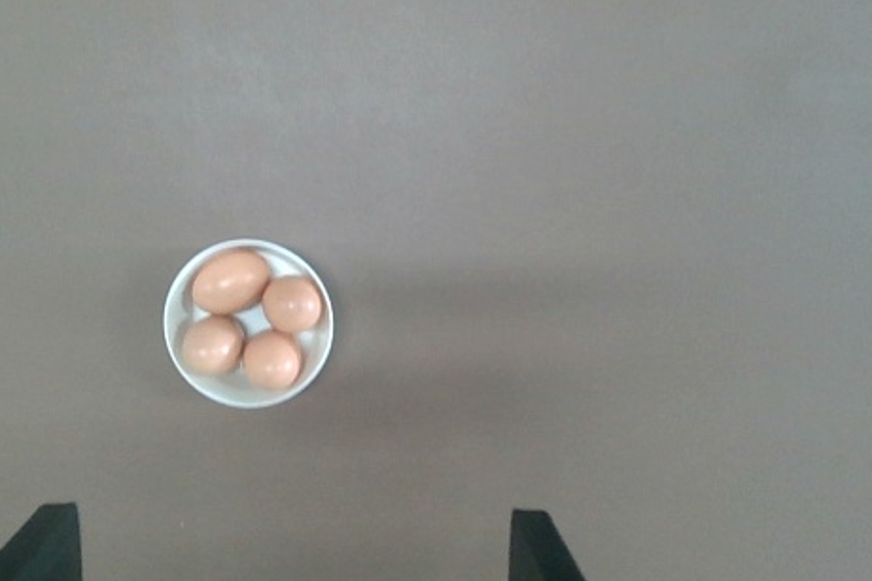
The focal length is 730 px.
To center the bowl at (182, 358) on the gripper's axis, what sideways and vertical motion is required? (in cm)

10.6 cm to the left, then 5.3 cm down

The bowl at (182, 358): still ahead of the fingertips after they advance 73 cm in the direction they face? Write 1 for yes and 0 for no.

0

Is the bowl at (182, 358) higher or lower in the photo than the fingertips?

higher

